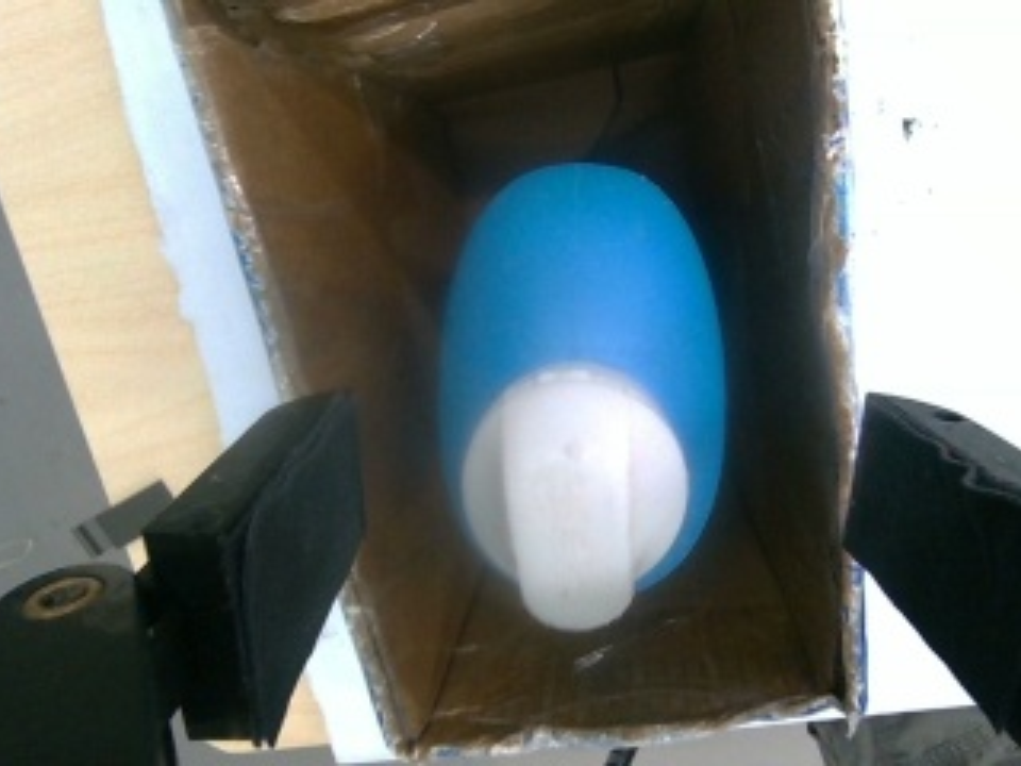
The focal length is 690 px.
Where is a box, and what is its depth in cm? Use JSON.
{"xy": [384, 103], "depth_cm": 19.5}
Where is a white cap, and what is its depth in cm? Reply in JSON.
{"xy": [575, 464], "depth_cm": 9.1}
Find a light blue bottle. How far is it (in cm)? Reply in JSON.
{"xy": [579, 333], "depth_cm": 10.8}
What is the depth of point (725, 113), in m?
0.176
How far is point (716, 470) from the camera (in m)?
0.125
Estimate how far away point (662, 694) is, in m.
0.151
